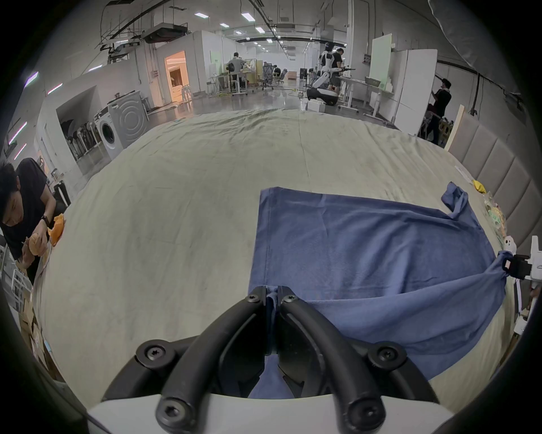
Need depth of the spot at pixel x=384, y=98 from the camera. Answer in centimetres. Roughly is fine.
236 cm.

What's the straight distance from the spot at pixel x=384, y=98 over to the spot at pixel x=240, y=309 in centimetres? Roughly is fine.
442 cm.

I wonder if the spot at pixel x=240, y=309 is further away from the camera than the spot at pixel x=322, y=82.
No.

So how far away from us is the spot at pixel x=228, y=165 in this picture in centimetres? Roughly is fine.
33 cm.

